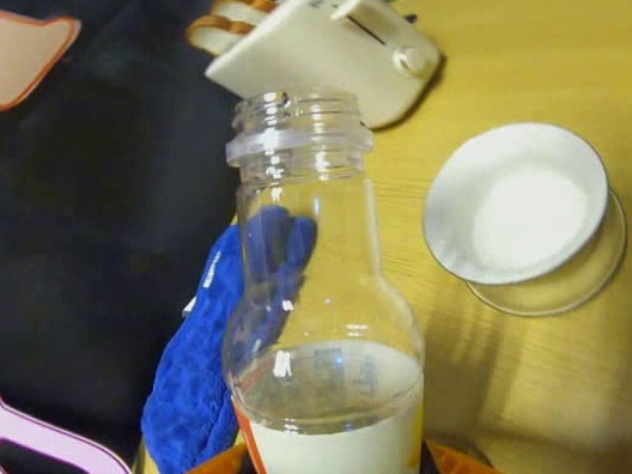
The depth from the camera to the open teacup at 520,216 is 17 cm.
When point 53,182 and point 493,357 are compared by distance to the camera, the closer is point 493,357.
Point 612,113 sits 18 cm from the camera.
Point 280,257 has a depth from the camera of 9 cm.
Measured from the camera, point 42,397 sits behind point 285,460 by 28 cm.
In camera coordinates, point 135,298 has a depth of 44 cm.
